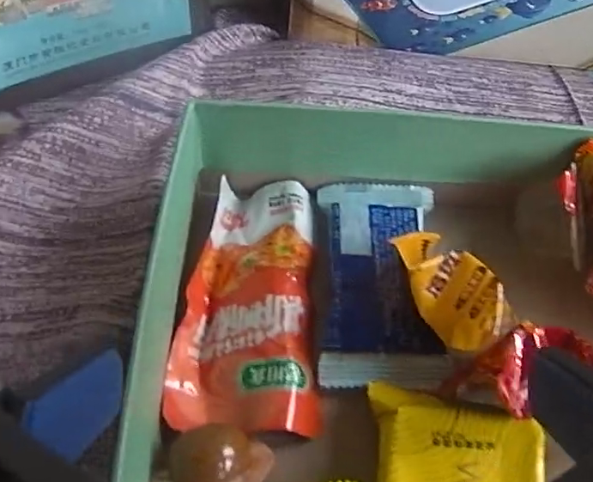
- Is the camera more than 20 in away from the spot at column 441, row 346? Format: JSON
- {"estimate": false}
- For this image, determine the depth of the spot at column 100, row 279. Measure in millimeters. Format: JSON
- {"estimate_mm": 265}
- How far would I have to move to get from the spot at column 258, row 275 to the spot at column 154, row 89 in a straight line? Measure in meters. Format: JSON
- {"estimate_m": 0.131}
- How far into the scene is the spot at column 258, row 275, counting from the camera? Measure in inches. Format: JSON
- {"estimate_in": 10.3}
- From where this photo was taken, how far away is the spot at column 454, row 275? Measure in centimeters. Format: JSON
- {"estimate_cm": 23.6}
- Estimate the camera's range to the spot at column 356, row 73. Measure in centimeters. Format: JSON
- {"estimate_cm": 35.5}
